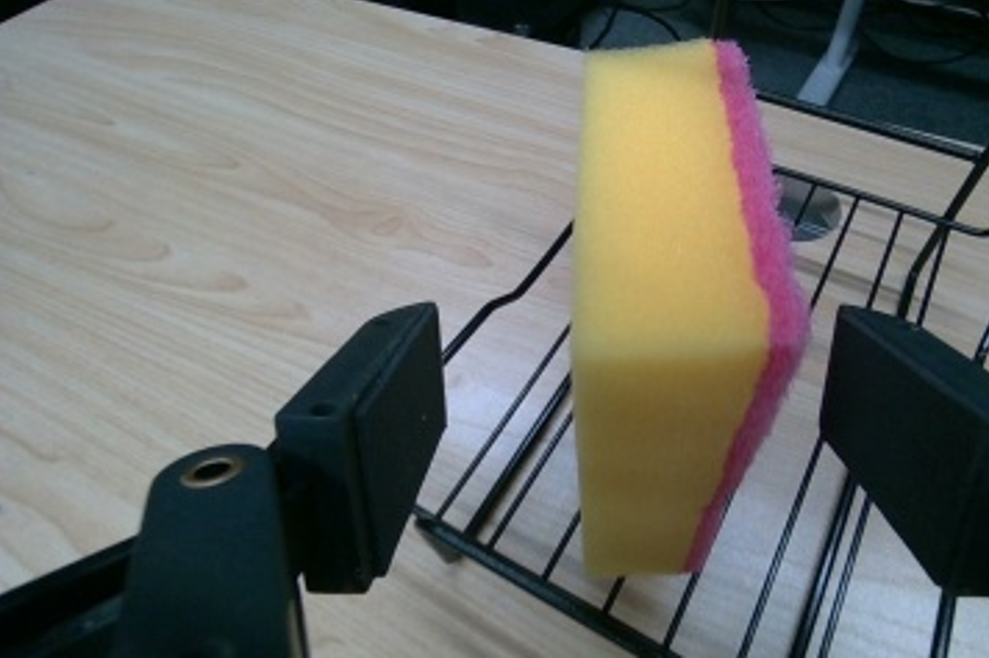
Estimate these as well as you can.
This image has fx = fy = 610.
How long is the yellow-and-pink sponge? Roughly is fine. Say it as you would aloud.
Eleven centimetres
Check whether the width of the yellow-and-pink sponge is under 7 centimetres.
Yes
